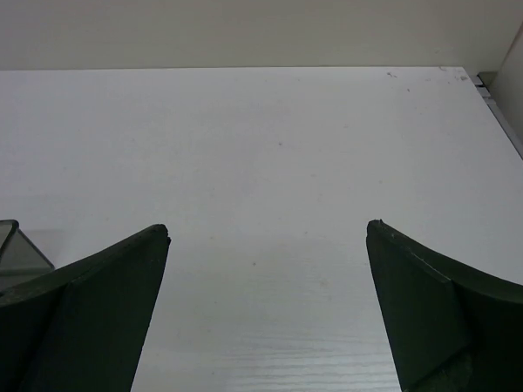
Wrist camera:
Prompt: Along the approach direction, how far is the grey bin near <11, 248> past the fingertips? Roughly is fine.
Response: 5 centimetres.

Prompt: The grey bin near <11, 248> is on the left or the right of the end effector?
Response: Left.

